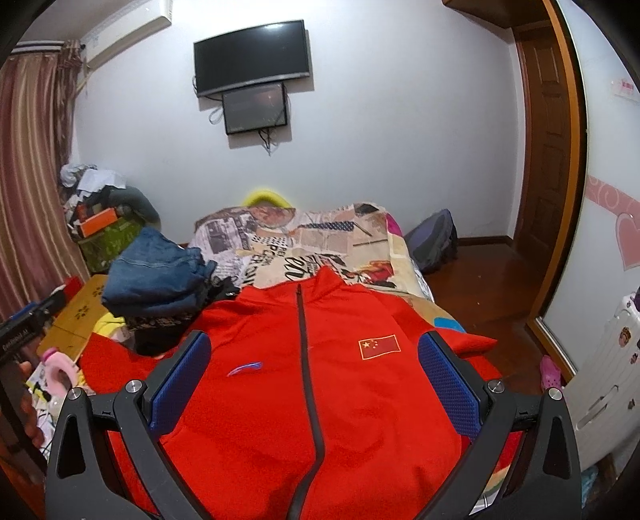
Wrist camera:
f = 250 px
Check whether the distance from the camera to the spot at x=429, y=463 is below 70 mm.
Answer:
no
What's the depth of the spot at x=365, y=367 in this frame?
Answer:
approximately 307 mm
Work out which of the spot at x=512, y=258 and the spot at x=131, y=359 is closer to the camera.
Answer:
the spot at x=131, y=359
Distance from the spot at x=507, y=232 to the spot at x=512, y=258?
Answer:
approximately 338 mm
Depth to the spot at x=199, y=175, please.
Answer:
approximately 1488 mm
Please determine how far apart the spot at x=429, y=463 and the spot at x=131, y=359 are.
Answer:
approximately 605 mm
